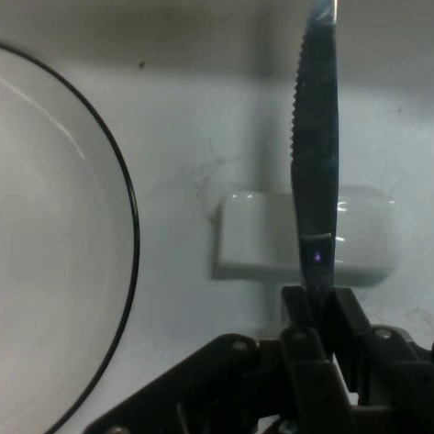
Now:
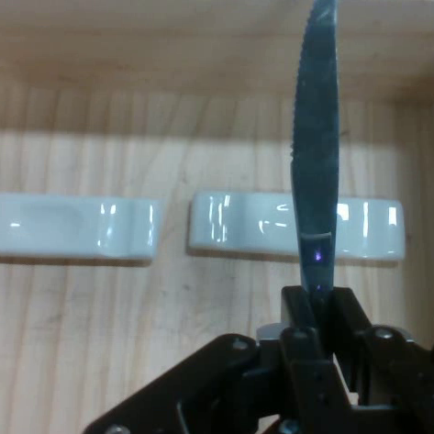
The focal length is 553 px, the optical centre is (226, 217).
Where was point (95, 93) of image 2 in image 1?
out of view
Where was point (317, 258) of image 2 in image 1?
moved
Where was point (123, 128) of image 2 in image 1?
out of view
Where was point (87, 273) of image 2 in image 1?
out of view
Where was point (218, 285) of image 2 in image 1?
out of view
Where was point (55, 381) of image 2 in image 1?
out of view
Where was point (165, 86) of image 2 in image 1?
out of view
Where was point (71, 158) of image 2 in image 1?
out of view
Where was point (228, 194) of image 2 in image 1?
out of view
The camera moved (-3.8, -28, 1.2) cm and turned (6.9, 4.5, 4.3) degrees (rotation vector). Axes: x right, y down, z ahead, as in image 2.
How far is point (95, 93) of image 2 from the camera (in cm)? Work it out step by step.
Same point in image 1: out of view, so can't triangulate
Depth ≈ 31.4 cm
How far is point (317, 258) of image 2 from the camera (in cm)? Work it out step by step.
Same point in image 1: it moved, so can't triangulate
Depth ≈ 17.7 cm
